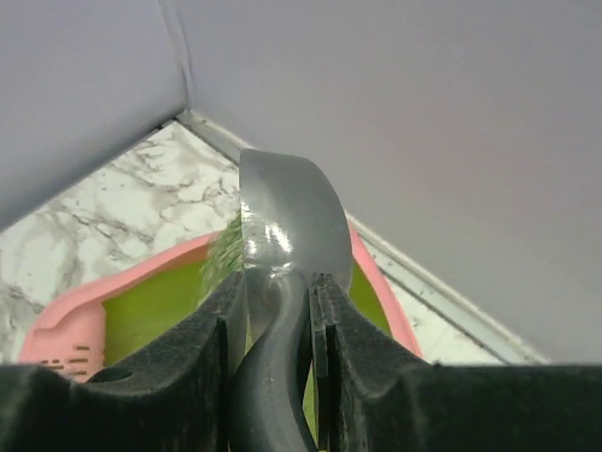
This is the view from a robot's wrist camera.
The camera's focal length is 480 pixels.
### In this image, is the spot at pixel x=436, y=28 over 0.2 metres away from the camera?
Yes.

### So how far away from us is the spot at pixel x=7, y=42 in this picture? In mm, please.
538

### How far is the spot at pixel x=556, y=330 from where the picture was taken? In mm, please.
489

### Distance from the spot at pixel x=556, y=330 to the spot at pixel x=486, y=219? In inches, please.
5.6

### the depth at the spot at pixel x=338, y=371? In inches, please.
2.9

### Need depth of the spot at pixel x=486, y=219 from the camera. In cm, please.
46.5

